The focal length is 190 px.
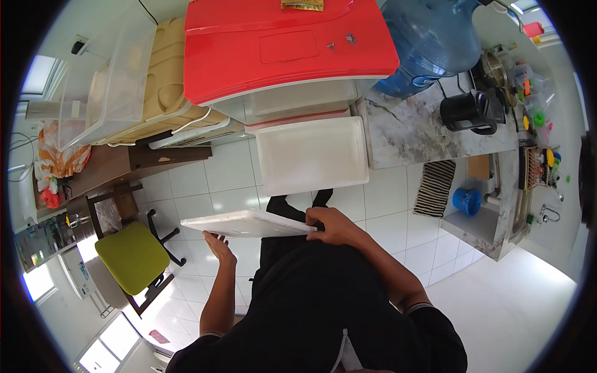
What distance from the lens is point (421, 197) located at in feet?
4.493

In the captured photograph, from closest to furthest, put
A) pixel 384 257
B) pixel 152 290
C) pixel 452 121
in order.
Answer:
pixel 384 257 → pixel 452 121 → pixel 152 290

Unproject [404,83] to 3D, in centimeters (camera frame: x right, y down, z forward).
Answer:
(30.1, -28.2, 45.1)

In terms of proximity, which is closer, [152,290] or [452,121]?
[452,121]

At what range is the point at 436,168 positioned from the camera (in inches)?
51.95

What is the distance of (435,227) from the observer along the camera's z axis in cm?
140.4

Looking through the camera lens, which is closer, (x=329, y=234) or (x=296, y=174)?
(x=329, y=234)

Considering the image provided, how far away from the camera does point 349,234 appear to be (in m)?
0.421

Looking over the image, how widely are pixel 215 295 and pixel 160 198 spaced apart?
141.5 centimetres

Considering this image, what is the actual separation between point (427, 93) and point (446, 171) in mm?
1123

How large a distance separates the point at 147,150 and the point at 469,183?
2.302 m

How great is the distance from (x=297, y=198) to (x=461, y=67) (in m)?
1.220

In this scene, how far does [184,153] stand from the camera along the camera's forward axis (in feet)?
3.068

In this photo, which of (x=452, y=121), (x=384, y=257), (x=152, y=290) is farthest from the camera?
(x=152, y=290)

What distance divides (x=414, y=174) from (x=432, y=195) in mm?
288

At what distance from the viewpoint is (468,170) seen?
127.8 cm

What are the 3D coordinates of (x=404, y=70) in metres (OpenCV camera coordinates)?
(0.273, -0.291, 0.391)

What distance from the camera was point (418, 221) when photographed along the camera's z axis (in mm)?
1400

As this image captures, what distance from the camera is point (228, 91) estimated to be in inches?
10.63

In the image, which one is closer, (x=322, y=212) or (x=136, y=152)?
(x=322, y=212)

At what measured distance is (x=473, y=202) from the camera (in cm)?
116.5

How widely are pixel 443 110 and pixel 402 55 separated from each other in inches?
13.61

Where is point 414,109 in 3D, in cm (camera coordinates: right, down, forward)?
(40.4, -25.6, 56.9)
